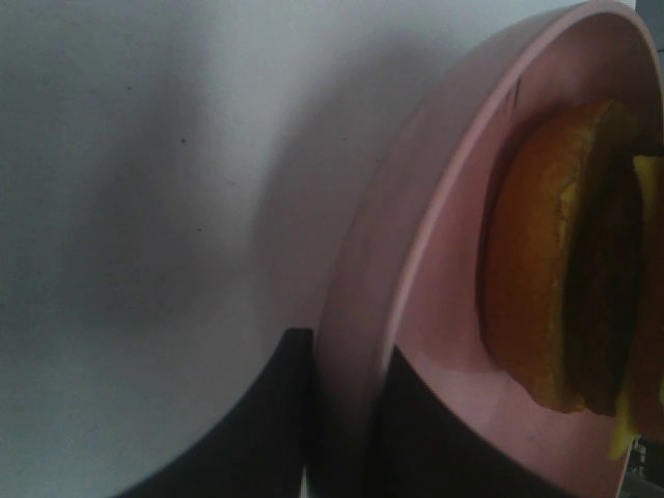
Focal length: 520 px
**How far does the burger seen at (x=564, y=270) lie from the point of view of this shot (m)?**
0.143

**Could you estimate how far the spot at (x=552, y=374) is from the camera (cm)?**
14.9

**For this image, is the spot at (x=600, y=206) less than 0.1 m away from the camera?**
No

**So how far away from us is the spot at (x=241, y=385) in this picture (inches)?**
6.4

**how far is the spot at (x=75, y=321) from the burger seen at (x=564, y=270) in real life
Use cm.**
12.9

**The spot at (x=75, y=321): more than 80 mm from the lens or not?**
Yes

